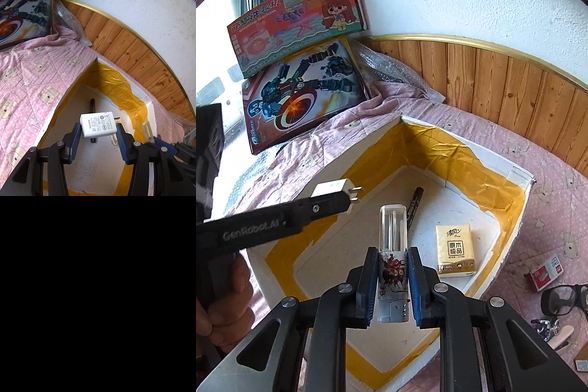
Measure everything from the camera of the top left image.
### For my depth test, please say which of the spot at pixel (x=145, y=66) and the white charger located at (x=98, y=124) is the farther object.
The spot at pixel (x=145, y=66)

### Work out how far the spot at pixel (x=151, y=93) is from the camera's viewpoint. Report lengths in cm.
60.4 centimetres

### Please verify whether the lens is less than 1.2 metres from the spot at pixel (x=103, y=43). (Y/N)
Y

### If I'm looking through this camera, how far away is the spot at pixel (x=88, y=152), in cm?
21.0 centimetres

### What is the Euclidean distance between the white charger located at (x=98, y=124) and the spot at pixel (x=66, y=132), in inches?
5.5 inches

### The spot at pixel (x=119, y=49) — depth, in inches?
18.9 inches

